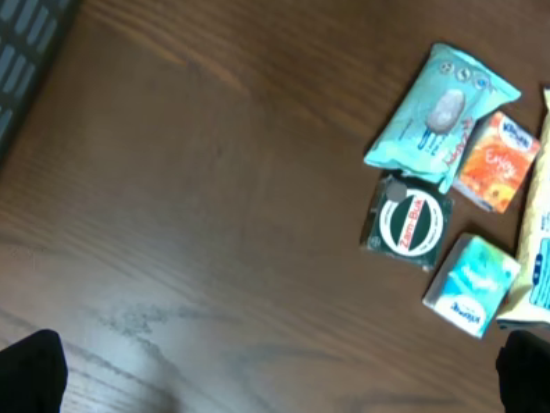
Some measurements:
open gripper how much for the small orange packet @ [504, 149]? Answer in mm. 53 millimeters.
